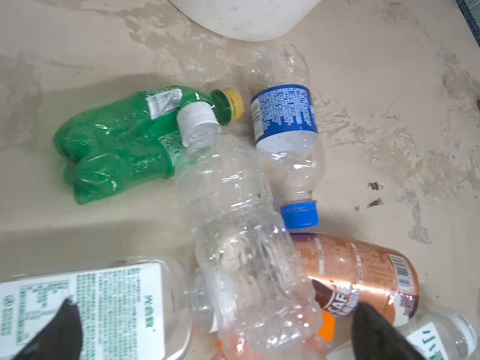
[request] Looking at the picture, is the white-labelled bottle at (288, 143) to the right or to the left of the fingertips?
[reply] right
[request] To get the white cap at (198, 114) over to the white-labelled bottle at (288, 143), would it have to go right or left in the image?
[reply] right
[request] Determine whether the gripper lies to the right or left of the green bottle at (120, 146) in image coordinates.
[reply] right
